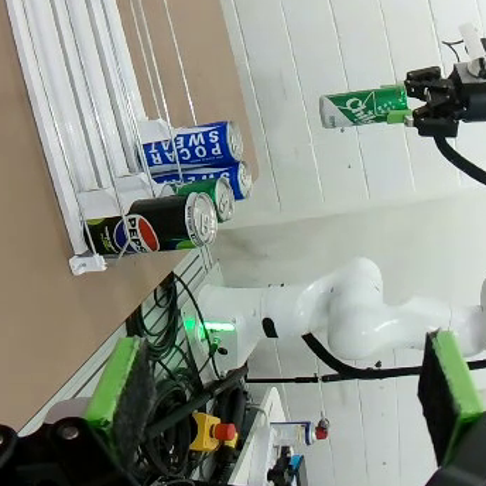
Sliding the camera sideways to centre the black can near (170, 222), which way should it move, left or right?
Left

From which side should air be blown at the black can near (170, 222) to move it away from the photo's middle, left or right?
Right

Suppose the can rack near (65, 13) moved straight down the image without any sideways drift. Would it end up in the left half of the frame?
Yes

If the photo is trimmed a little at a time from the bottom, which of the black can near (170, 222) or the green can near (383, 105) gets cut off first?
The black can

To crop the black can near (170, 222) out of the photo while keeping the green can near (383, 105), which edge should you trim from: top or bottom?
Bottom

